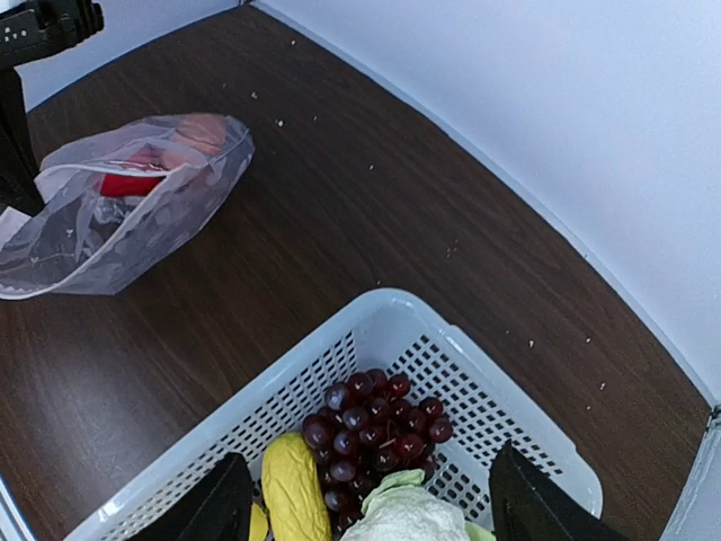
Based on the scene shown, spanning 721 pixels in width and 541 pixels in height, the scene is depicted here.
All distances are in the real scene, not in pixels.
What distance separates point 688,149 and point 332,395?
43.0cm

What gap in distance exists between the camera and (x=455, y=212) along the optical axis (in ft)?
1.482

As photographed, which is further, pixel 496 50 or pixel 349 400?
pixel 496 50

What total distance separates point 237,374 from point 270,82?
1.369 ft

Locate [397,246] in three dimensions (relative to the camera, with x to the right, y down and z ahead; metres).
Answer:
(0.034, -0.024, 0.417)

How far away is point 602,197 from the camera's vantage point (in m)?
0.415

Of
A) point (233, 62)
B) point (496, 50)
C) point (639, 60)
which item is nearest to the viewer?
point (639, 60)

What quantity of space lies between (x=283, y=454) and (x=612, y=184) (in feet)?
1.503

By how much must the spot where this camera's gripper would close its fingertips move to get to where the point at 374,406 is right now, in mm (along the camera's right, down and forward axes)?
(5, 50, 185)

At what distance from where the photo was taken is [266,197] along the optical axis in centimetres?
41.9

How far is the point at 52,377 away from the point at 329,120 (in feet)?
1.509

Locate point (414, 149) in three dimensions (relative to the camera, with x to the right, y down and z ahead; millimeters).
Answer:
(64, -157, 488)

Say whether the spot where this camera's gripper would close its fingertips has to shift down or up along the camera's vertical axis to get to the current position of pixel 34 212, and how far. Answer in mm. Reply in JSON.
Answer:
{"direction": "up", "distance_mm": 86}

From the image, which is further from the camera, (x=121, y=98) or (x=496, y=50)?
(x=121, y=98)

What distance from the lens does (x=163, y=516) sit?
5.8 centimetres

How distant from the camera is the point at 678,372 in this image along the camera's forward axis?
403mm

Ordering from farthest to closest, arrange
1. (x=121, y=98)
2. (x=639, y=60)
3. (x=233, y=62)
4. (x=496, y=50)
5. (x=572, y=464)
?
(x=233, y=62), (x=121, y=98), (x=496, y=50), (x=639, y=60), (x=572, y=464)

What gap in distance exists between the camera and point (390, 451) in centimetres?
26.1

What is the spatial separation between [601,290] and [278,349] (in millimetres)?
404

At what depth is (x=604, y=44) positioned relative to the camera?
0.301 meters

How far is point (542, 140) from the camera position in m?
0.438

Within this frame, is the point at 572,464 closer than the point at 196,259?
Yes

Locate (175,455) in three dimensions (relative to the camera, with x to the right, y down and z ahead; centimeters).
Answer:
(-12.0, 11.8, 20.0)

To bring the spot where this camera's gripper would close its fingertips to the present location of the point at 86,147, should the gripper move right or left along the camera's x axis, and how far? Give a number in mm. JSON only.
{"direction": "left", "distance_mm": 153}

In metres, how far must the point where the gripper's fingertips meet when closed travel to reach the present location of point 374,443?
0.190

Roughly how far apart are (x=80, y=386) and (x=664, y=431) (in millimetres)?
681

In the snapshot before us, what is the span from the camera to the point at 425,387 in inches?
12.13
